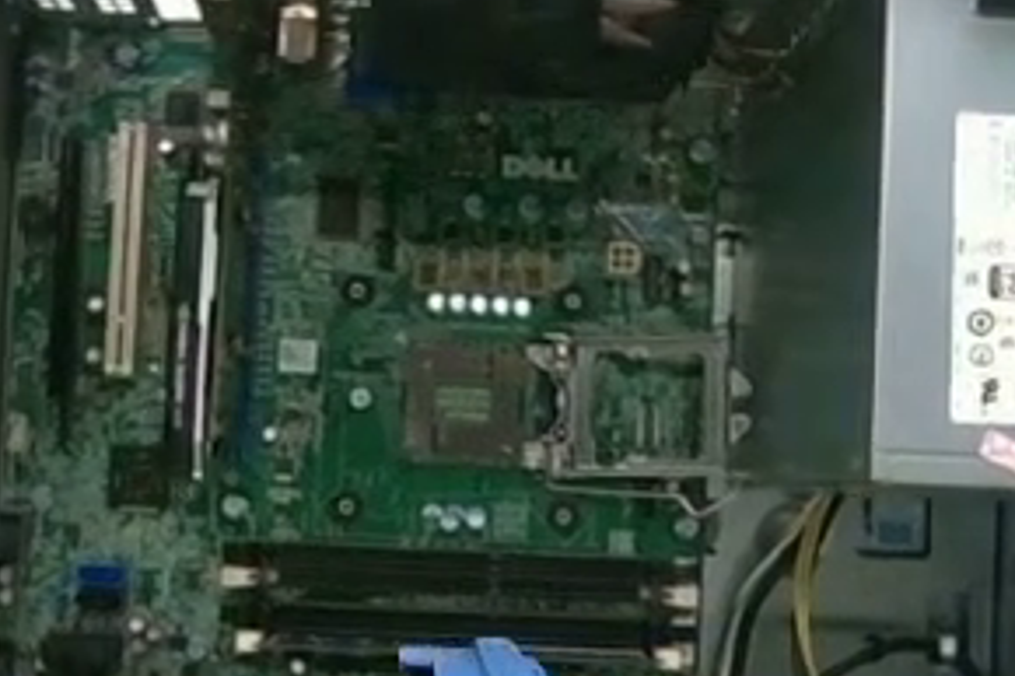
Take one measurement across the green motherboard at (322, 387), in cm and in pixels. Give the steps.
Actual size ≈ 24.6 cm
Endpoints: (7, 367), (730, 415)
Size in pixels = √((730 - 7)² + (415 - 367)²) = 725 px
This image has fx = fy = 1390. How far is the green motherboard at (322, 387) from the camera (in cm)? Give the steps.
Distance from the camera = focal length · actual size / size in pixels = 1390 · 24.6 / 725 = 47.2 cm
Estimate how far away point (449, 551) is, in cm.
47.6
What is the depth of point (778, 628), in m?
0.490
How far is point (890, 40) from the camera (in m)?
0.347
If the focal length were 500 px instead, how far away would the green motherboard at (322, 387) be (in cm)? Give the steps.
Distance from the camera = focal length · actual size / size in pixels = 500 · 24.6 / 725 = 17.0 cm
